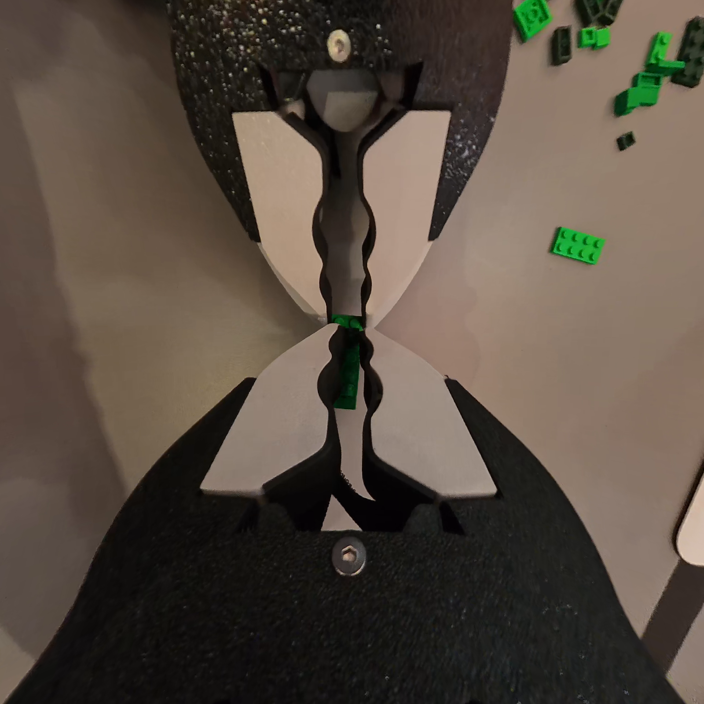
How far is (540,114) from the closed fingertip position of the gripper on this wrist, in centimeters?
17.5

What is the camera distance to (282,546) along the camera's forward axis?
50mm

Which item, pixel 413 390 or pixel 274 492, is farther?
pixel 413 390

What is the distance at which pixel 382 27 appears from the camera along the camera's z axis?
75mm

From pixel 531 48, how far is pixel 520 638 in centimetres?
26.0

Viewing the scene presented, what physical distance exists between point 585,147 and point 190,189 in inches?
9.31

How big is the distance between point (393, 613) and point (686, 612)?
417 millimetres

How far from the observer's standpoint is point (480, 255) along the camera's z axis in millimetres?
188

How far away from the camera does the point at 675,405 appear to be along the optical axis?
0.223m

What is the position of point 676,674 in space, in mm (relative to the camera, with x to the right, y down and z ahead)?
(307, 304, 279)

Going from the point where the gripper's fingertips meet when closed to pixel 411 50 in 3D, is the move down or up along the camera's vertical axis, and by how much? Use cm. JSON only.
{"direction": "up", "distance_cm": 7.0}

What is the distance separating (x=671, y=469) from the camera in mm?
234

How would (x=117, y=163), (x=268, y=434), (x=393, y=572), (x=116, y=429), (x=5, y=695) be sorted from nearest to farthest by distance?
1. (x=393, y=572)
2. (x=268, y=434)
3. (x=117, y=163)
4. (x=116, y=429)
5. (x=5, y=695)

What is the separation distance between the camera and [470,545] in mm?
51

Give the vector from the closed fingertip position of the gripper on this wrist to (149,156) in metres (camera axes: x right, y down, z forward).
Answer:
(-0.110, -0.096, 0.017)

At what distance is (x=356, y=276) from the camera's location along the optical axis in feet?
0.600

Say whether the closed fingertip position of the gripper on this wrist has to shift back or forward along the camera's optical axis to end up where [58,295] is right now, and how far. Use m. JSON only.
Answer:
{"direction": "forward", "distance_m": 0.025}

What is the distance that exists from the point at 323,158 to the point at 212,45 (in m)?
0.038

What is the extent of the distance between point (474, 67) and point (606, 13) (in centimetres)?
17.2

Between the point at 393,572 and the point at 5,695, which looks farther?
the point at 5,695

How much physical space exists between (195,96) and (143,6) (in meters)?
0.129

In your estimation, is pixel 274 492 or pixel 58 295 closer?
pixel 274 492

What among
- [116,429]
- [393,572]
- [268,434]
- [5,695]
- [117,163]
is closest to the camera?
[393,572]

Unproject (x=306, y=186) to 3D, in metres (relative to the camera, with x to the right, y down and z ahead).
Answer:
(-0.016, -0.058, 0.103)

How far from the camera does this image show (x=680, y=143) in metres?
0.186

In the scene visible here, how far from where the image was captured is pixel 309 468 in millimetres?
68

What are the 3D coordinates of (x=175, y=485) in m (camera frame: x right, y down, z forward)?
(-0.038, 0.029, 0.064)
